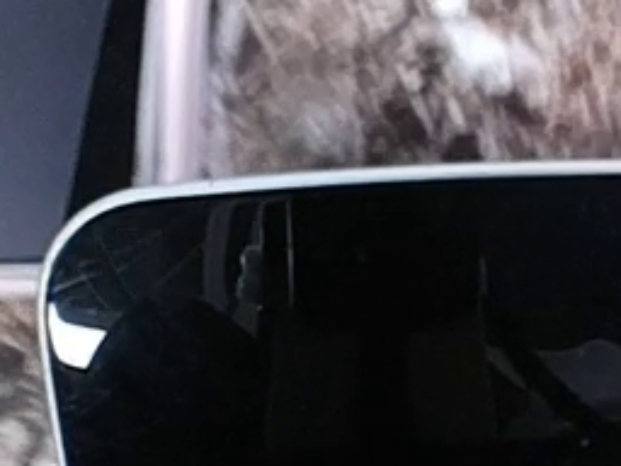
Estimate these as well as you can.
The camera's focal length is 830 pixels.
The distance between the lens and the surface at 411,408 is 79 mm.
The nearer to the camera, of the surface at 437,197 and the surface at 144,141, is the surface at 437,197.
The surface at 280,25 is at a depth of 119 mm.
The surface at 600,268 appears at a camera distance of 78 mm.
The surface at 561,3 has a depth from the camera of 112 mm.
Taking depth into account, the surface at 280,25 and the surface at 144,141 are 28 mm apart.
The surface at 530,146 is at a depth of 112 mm.
